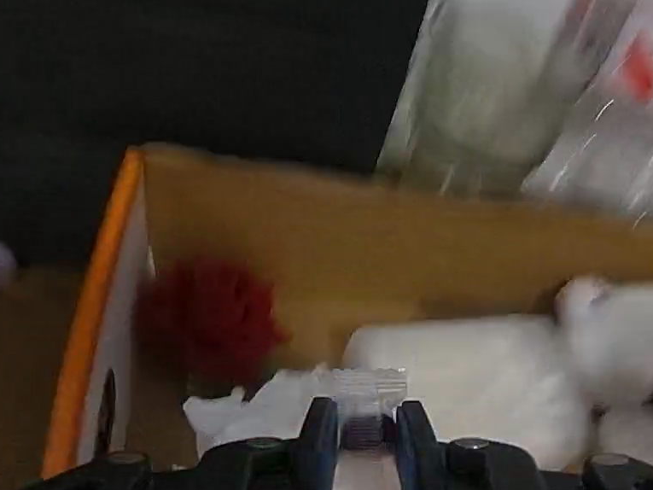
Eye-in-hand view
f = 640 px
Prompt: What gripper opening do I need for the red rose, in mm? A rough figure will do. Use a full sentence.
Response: The span of the red rose from edge to edge is 54 millimeters.

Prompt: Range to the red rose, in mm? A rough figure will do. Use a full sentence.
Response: The red rose has a depth from the camera of 231 millimeters.

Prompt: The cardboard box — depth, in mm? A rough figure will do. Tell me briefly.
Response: The depth of the cardboard box is 267 millimeters.

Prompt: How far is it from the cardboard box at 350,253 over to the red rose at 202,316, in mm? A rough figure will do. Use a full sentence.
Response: The vector from the cardboard box at 350,253 to the red rose at 202,316 has a length of 69 millimeters.

